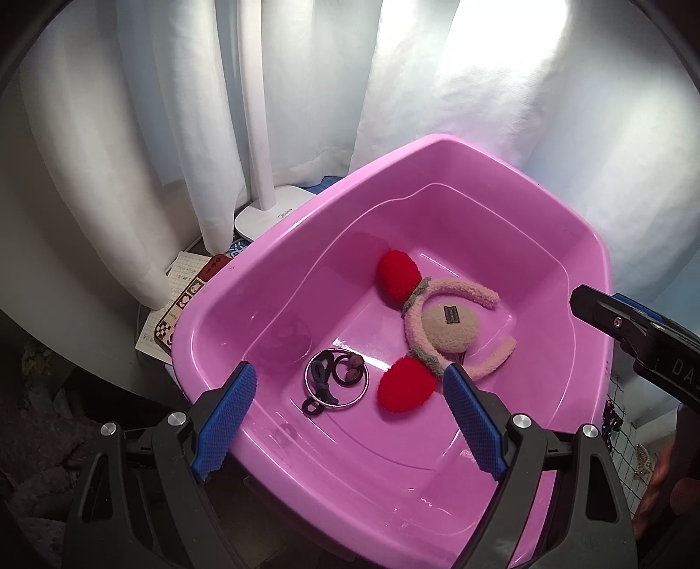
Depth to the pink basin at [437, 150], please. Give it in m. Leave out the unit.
0.264
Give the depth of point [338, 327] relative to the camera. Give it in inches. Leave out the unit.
12.8
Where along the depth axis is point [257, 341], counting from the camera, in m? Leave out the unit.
0.192
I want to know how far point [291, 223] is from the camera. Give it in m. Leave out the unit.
0.168
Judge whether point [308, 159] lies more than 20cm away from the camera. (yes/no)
yes
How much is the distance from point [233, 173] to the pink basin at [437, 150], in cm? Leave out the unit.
26.1
